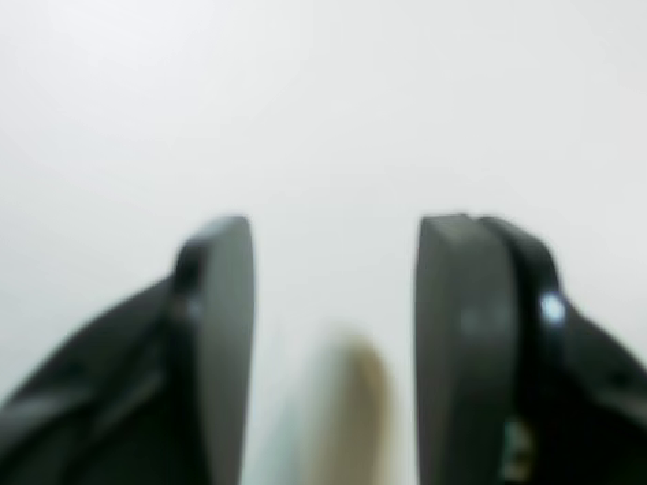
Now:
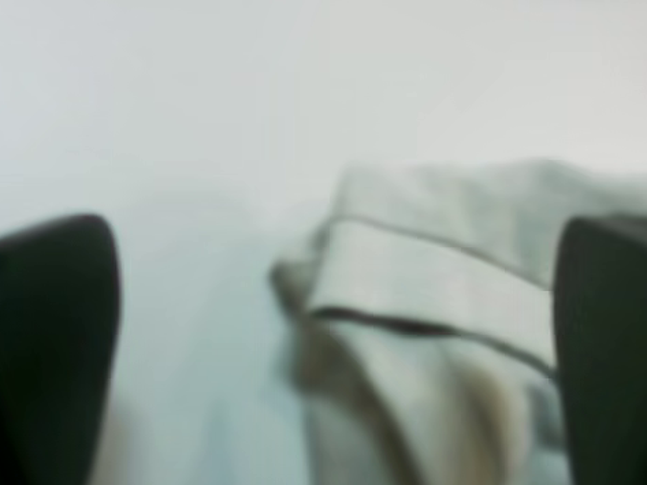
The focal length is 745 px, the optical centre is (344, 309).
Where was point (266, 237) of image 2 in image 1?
out of view
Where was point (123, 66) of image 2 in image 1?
out of view
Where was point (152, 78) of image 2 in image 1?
out of view
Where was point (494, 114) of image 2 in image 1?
out of view
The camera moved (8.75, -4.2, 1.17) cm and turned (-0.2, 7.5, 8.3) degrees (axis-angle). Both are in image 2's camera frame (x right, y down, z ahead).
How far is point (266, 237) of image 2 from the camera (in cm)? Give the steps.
Match in image 1: out of view, so can't triangulate
Depth ≈ 17.6 cm
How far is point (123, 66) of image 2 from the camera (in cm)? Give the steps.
Match in image 1: out of view, so can't triangulate
Depth ≈ 16.3 cm
